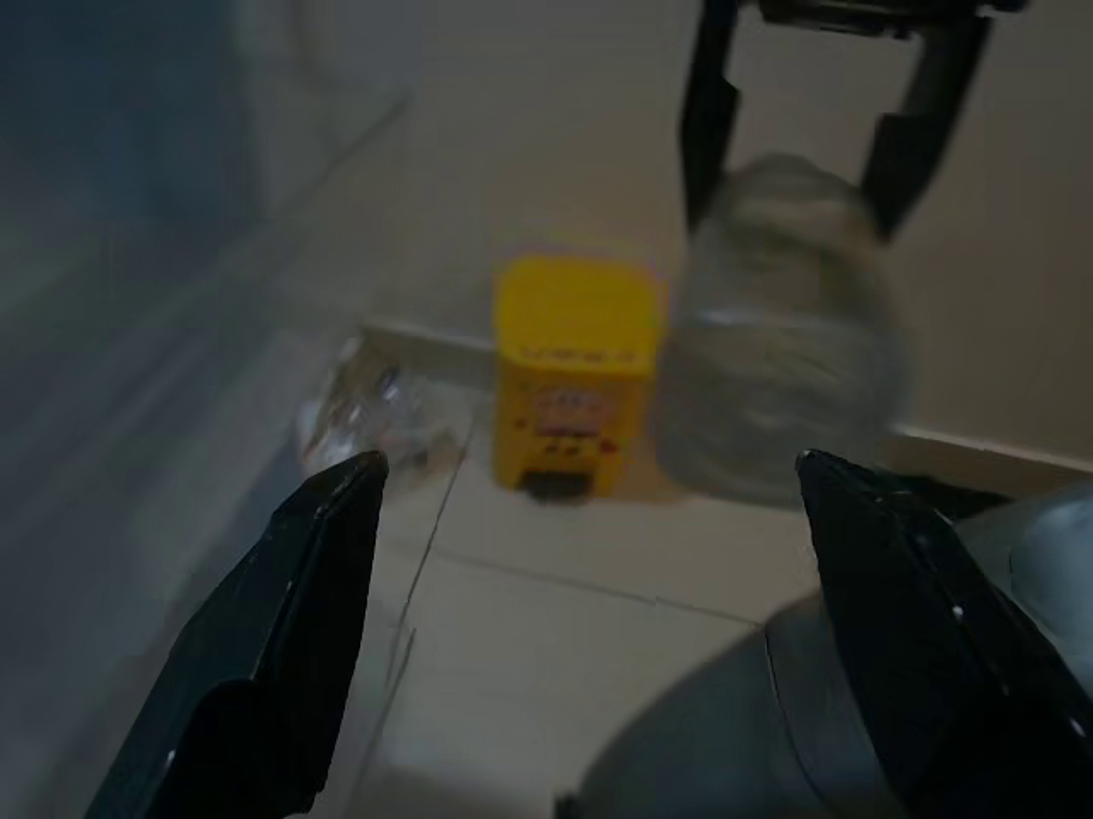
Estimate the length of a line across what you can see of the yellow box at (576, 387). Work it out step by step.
Physical size ≈ 35.2 cm
Edges: (574, 497), (579, 258)
Apparent size = √((579 - 574)² + (497 - 258)²) = 239 px
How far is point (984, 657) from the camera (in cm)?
6.8
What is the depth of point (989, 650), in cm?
6.9
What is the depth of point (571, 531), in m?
0.997
